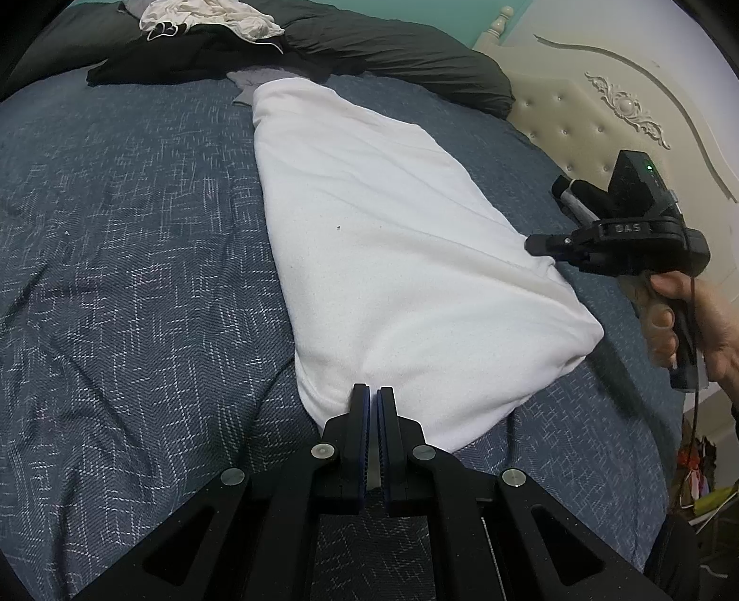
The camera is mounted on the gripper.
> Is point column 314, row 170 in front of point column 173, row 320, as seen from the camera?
no
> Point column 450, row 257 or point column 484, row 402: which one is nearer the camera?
point column 484, row 402
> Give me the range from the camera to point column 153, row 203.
5.7 inches
